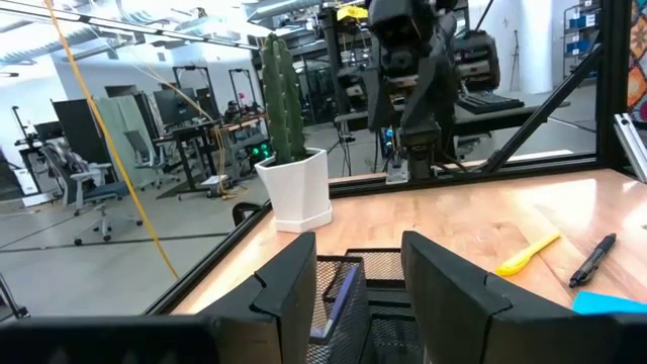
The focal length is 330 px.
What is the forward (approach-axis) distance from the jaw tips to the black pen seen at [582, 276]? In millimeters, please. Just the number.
205
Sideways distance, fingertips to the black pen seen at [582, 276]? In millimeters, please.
271 to the right
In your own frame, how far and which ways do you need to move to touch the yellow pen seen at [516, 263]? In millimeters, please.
226 to the right, 175 down and 253 forward
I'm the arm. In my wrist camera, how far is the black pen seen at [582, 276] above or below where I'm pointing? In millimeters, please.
160 down
